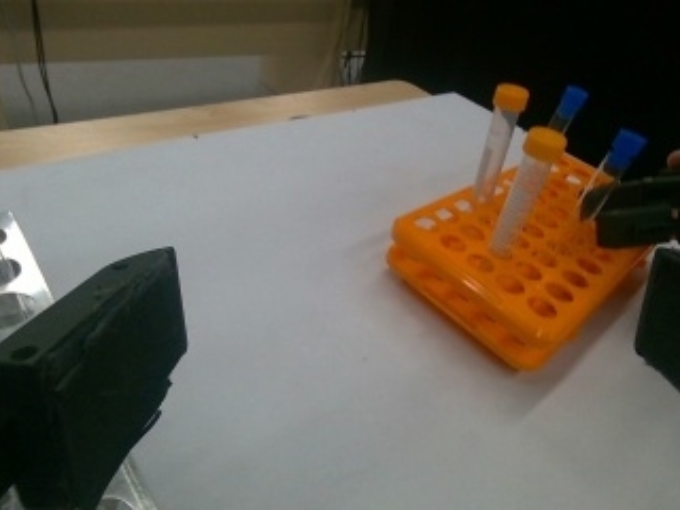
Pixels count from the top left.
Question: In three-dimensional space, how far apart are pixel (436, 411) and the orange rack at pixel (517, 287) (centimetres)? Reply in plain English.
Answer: The Euclidean distance from pixel (436, 411) to the orange rack at pixel (517, 287) measures 9cm.

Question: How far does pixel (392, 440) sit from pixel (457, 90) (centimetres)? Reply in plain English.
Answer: In the real scene, pixel (457, 90) and pixel (392, 440) are separated by 136cm, point to point.

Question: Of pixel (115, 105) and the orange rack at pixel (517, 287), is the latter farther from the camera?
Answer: no

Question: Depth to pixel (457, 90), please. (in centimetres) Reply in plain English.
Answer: The estimated depth of pixel (457, 90) from the camera is 140cm.

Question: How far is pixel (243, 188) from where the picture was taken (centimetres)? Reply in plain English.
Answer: The depth of pixel (243, 188) is 39cm.

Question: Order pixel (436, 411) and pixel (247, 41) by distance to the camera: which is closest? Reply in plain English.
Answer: Between pixel (436, 411) and pixel (247, 41), the lens is nearest to pixel (436, 411).

